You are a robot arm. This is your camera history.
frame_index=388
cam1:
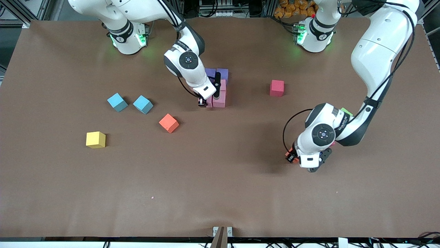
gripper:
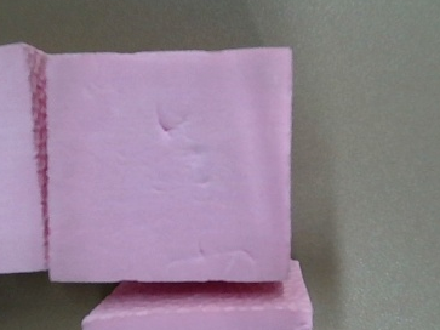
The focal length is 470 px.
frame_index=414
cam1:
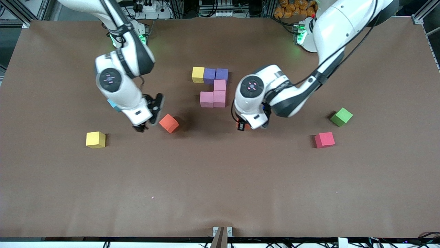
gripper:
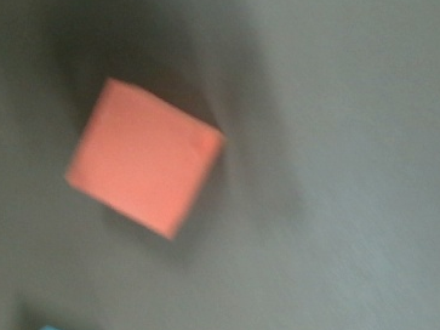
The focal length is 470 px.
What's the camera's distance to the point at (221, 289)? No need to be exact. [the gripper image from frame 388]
13 centimetres
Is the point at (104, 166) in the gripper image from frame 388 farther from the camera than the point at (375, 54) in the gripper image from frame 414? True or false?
false
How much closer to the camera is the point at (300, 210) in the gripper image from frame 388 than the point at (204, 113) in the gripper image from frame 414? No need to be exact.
13 centimetres
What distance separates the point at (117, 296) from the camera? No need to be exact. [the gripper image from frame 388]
13 centimetres
